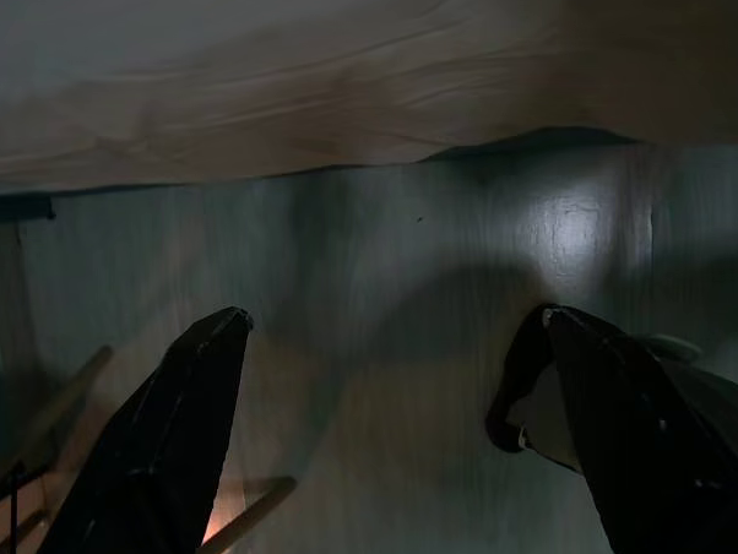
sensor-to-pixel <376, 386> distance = 682 millimeters
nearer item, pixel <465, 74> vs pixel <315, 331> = Pixel <465, 74>
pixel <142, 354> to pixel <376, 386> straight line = 368 millimeters
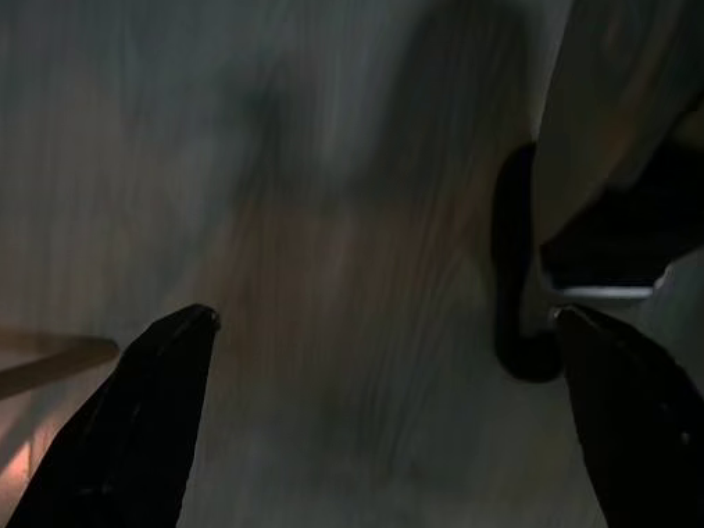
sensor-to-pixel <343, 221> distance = 485 millimeters
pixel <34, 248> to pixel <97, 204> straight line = 78 millimeters
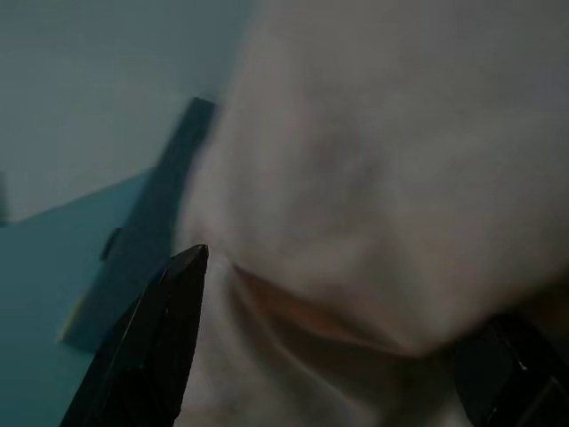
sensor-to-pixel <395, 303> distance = 83 millimeters
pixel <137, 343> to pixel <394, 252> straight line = 57 millimeters
